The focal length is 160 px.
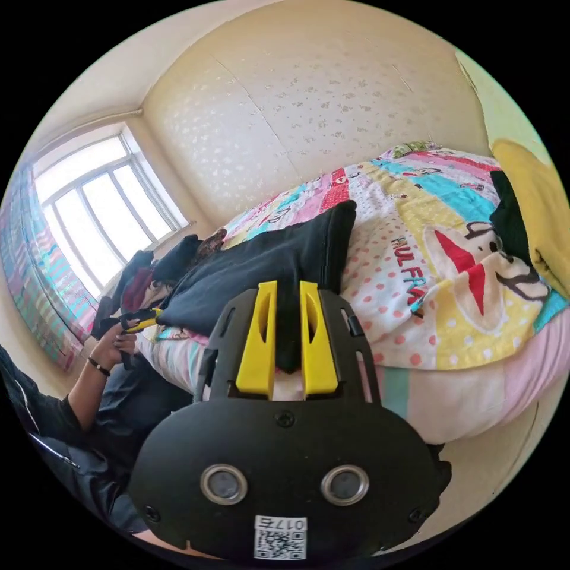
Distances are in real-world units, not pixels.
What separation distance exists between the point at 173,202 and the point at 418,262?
2.071 meters

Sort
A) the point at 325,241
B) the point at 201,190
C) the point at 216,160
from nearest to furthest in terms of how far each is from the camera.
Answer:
1. the point at 325,241
2. the point at 216,160
3. the point at 201,190

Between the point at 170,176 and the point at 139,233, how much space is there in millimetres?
737

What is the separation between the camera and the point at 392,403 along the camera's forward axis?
0.246 feet

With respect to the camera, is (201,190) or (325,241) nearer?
(325,241)

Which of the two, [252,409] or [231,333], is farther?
[231,333]

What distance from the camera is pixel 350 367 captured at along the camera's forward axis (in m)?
0.064

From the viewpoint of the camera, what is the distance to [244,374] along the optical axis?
6.2 centimetres

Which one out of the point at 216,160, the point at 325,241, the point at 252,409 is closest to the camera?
the point at 252,409

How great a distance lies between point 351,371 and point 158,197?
2215mm

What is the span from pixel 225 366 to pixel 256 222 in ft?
2.369

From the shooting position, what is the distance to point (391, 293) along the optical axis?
0.404ft

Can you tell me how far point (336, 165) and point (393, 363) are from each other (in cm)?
144.1

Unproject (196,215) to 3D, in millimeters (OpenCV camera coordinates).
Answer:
(-1003, -852, 1658)

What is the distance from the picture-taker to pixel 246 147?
3.654 ft

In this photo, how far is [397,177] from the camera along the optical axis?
38.4cm

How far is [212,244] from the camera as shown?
0.613 meters

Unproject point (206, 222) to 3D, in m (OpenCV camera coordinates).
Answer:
(-0.913, -0.794, 1.748)

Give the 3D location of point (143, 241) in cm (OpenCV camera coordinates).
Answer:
(-142.5, -49.3, 129.6)

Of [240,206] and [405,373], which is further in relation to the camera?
[240,206]

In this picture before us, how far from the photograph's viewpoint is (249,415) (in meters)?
0.044

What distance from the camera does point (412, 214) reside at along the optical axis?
8.15 inches

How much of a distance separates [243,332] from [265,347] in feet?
0.046
